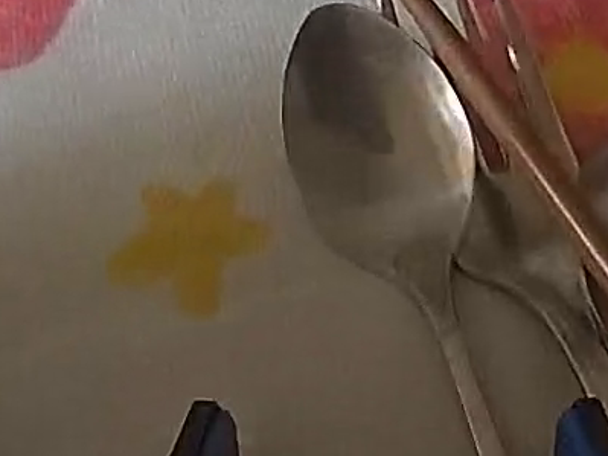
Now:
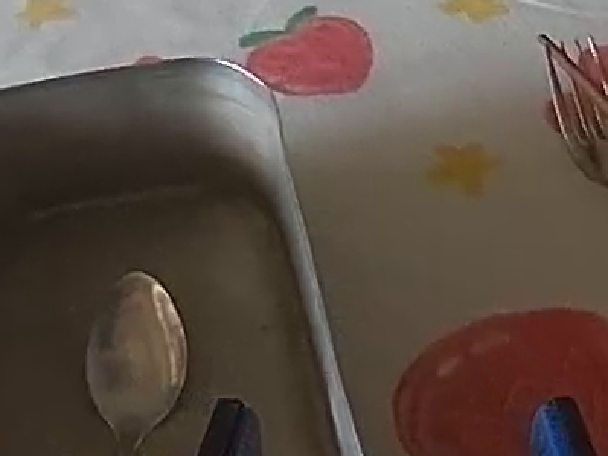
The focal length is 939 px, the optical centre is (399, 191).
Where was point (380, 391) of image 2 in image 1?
out of view
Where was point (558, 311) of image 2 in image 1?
out of view
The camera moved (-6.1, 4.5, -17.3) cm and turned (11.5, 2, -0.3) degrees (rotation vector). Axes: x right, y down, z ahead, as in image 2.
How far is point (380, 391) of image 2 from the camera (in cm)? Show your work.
Match in image 1: out of view, so can't triangulate
Depth by eye ≈ 26.0 cm
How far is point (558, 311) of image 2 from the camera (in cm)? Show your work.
Match in image 1: out of view, so can't triangulate
Depth by eye ≈ 27.9 cm
